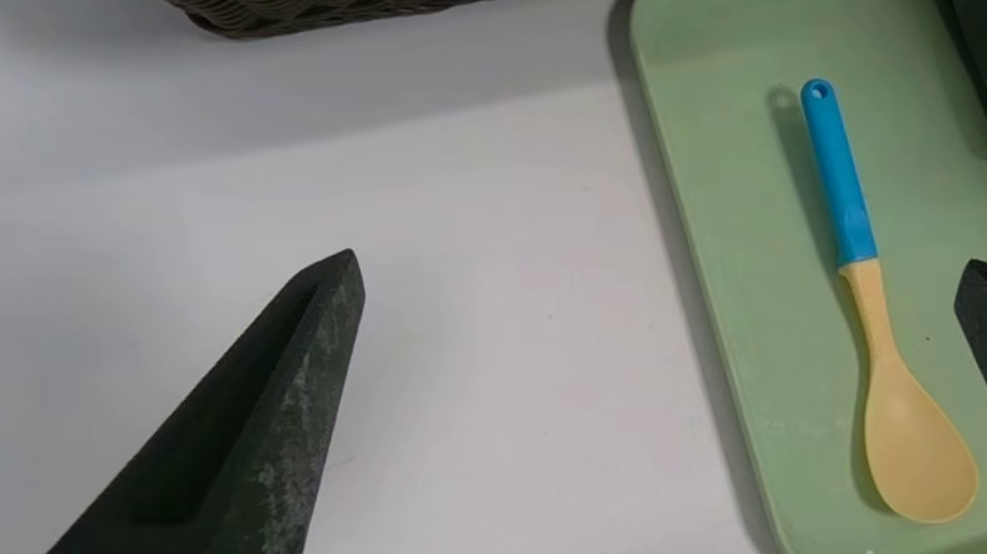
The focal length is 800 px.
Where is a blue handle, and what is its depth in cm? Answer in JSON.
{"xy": [821, 103], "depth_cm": 32.2}
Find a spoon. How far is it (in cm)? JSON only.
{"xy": [920, 460], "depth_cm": 30.6}
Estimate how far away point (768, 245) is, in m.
0.327
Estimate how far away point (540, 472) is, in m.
0.298
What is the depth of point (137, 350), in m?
0.295
